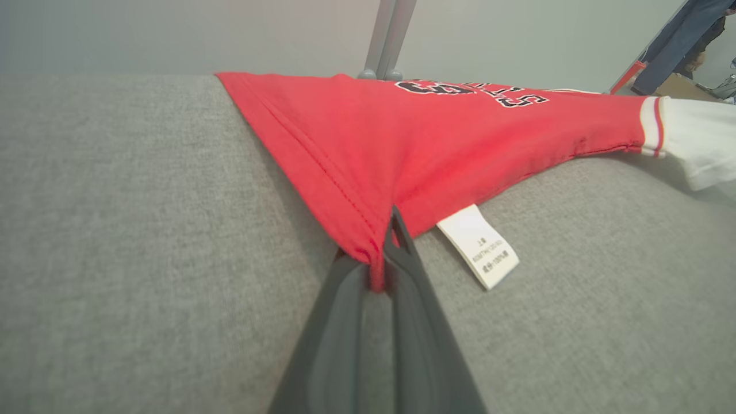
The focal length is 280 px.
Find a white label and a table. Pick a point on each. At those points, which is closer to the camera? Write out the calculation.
White label: at (478, 246), depth ~ 11.3 cm
Table: at (114, 230), depth ~ 8.6 cm
Depths: 8.6 < 11.3
Closer to the camera: table
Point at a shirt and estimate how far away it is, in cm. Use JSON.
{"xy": [437, 133], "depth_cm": 15.4}
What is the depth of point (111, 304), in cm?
7.2
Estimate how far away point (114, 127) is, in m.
0.118
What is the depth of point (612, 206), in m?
0.171
